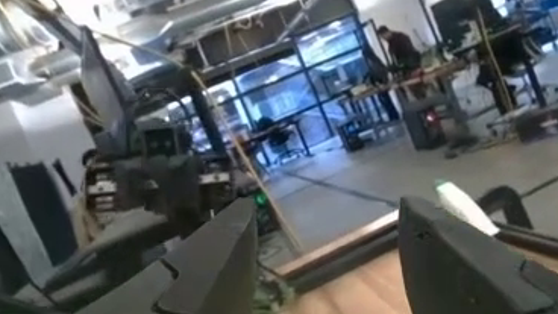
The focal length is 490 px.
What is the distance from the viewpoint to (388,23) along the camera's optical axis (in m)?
5.368

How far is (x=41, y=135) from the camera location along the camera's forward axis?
4910mm

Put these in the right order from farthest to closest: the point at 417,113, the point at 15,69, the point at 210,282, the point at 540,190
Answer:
the point at 417,113 → the point at 15,69 → the point at 540,190 → the point at 210,282

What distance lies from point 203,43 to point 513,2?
3314 millimetres

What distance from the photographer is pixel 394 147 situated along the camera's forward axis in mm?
5619

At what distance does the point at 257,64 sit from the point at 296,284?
4.904 m

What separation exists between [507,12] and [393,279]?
4.855 metres

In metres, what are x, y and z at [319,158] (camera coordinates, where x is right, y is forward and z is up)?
(0.468, 5.723, -0.014)

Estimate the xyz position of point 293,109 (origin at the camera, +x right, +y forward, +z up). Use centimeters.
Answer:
(16.6, 556.0, 53.3)

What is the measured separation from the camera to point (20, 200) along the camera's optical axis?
4.753 meters

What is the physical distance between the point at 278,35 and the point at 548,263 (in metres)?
5.185

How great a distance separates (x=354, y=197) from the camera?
436.1cm

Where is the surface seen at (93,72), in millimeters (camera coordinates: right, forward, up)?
(-481, 1275, 221)

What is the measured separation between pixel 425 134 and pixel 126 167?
4933 millimetres

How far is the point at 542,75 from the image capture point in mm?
4805

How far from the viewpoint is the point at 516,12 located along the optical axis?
16.211 ft

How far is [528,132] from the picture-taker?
419.6cm

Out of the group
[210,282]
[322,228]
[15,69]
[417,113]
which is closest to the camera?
[210,282]

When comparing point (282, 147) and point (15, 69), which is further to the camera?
point (282, 147)

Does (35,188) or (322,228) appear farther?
(35,188)

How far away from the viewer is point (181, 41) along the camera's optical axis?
5374 mm

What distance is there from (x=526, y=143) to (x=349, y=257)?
388.4 centimetres

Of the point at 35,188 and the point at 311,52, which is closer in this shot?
the point at 35,188
